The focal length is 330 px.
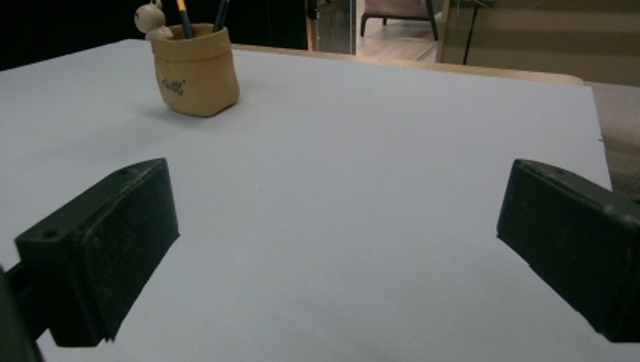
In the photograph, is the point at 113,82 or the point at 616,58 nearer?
the point at 113,82

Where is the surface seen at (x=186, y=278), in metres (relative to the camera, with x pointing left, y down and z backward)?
(0.070, 0.052, -0.173)

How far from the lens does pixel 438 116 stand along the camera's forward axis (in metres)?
0.31

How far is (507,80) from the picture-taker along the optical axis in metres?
0.37

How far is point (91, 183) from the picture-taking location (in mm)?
252

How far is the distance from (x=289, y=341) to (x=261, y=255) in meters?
0.05

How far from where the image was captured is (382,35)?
11.461 feet

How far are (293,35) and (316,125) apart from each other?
1464 mm

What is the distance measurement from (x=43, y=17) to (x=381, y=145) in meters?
0.98

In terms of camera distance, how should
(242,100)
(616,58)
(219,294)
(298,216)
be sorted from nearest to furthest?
(219,294) < (298,216) < (242,100) < (616,58)

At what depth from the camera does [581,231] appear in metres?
0.07

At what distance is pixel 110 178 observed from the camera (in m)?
0.08

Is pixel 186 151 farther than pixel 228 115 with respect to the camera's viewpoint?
No

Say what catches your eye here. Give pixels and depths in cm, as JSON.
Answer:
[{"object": "pot", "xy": [195, 71], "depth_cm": 30.8}]

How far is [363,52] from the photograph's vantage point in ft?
9.98

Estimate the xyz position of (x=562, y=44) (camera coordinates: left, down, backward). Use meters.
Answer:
(-0.931, -0.521, -1.245)

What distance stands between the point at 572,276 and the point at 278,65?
45.3 cm

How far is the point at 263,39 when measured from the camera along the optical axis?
1523mm
